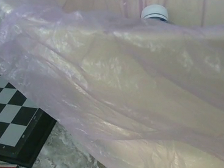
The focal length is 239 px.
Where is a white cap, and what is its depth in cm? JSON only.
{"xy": [154, 12], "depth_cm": 26.5}
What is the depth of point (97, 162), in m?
0.38
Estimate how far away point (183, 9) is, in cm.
29.5
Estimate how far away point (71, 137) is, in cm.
42.7
